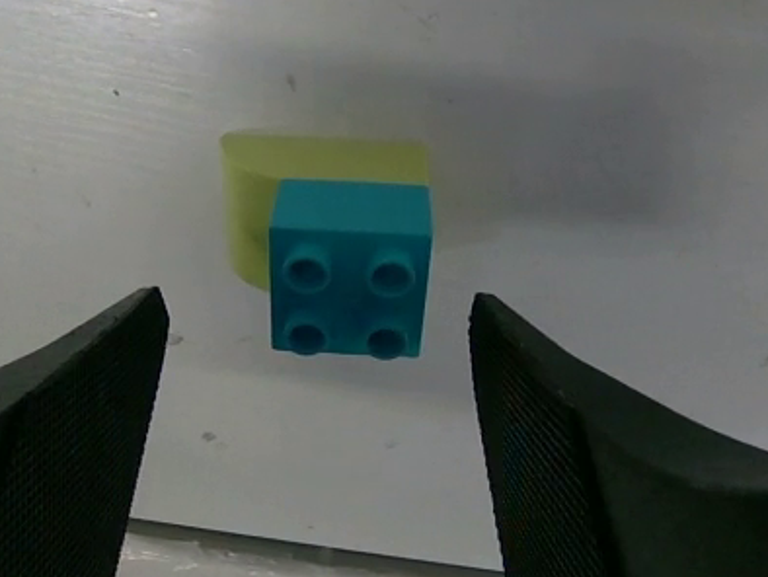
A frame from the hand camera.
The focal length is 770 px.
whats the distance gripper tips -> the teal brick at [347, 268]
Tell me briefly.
The gap is 0.4 inches.

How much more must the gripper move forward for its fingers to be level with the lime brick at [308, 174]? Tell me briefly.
1.1 inches along the approach axis.

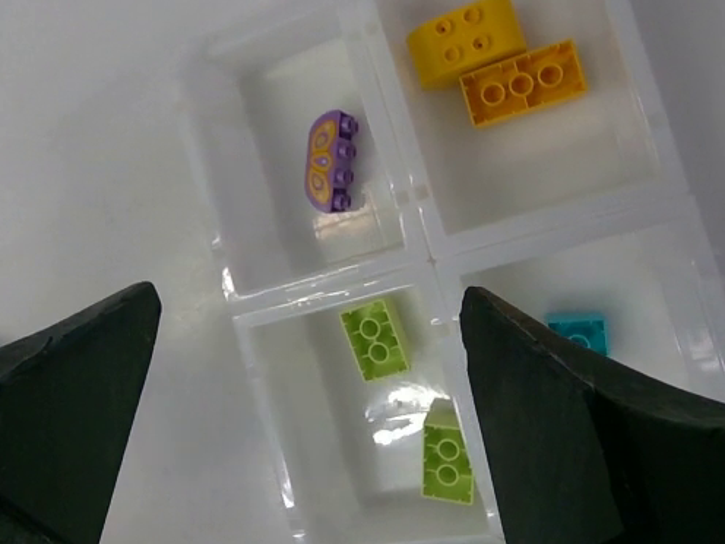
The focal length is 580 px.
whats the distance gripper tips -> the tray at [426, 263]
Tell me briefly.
The gap is 5.9 inches.

